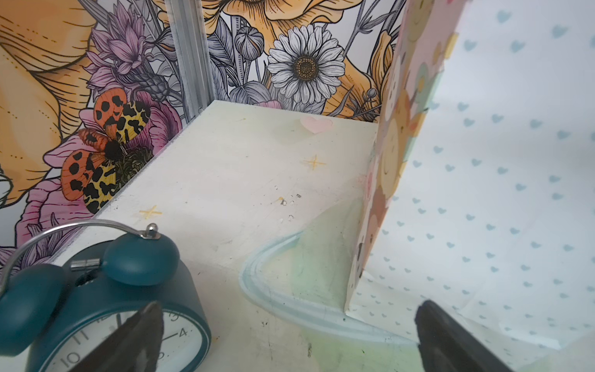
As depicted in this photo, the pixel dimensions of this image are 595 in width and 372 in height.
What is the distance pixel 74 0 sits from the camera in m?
0.25

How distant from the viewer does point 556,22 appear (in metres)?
0.07

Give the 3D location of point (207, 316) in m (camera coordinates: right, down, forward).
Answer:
(-0.066, 0.089, 0.195)

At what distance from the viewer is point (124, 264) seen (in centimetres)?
12.6

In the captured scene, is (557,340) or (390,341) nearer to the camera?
(557,340)

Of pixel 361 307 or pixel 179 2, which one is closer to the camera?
pixel 361 307

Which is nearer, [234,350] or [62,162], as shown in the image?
[234,350]

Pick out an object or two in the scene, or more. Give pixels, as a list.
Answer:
- alarm clock [89, 308]

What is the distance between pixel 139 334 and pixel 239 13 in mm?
428

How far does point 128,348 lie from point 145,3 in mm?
405

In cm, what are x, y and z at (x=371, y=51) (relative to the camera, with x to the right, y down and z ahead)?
(11.1, -18.9, 38.3)

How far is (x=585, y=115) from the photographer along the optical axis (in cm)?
8.2

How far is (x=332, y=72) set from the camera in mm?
414

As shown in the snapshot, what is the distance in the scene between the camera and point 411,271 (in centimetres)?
14.6

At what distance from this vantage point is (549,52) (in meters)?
0.07

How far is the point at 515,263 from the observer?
4.82 inches

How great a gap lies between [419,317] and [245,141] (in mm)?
302

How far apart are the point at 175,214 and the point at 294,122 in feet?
0.71
